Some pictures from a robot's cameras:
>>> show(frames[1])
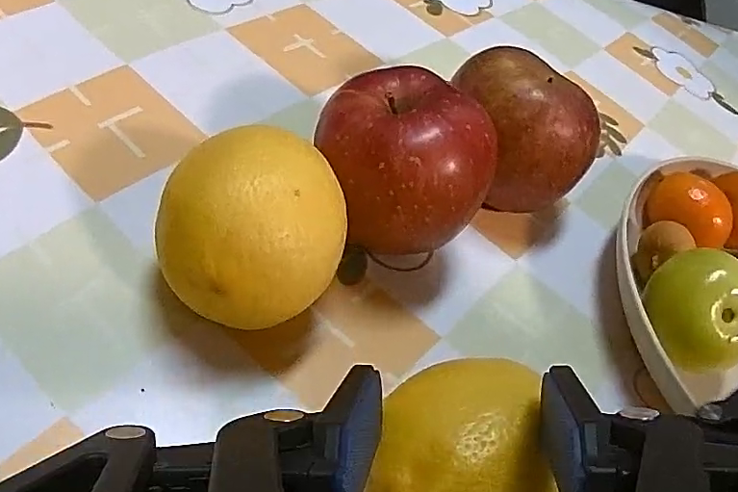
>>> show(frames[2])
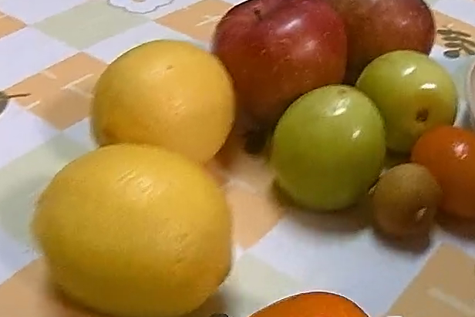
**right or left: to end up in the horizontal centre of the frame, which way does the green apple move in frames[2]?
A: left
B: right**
A: left

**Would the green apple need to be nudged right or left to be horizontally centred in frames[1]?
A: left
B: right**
A: left

